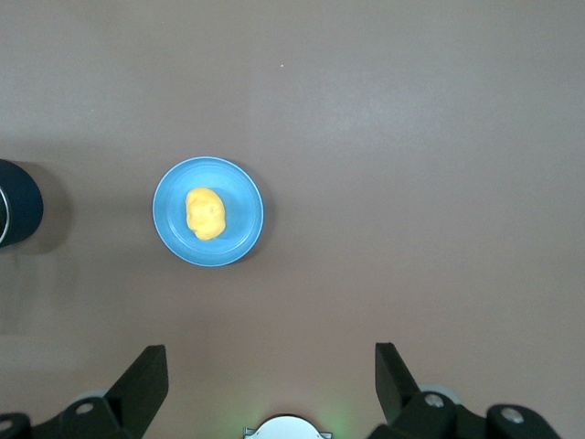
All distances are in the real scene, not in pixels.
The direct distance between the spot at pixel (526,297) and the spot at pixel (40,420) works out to 40 inches.
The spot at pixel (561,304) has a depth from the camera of 26 inches.
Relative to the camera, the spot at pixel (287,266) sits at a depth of 26 inches.
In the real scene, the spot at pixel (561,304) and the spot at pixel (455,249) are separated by 9 inches, point to point.
